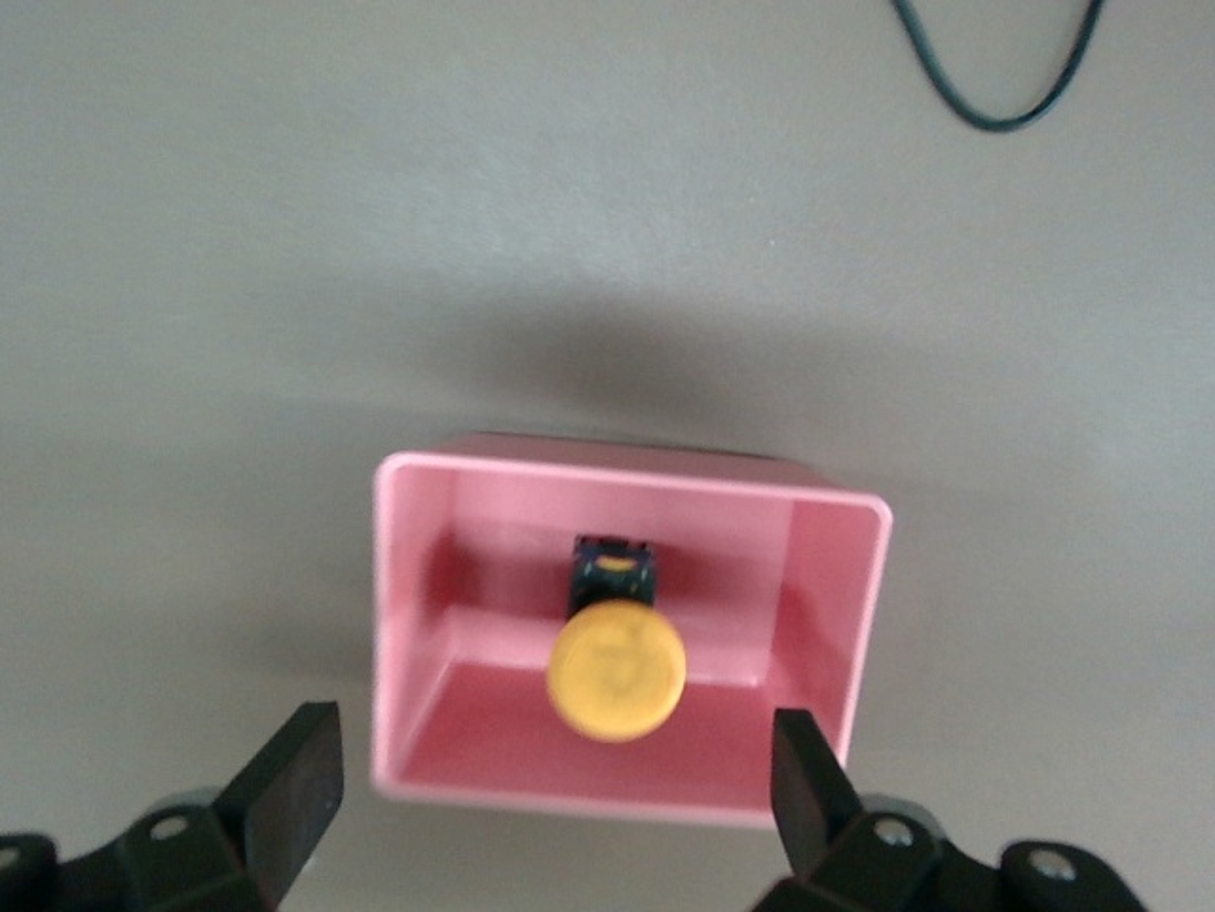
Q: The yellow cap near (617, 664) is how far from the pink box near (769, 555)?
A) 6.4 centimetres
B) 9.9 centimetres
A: B) 9.9 centimetres
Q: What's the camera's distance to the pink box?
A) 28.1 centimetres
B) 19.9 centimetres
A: A) 28.1 centimetres
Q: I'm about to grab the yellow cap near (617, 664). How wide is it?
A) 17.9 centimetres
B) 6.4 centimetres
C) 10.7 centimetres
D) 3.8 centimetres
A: D) 3.8 centimetres
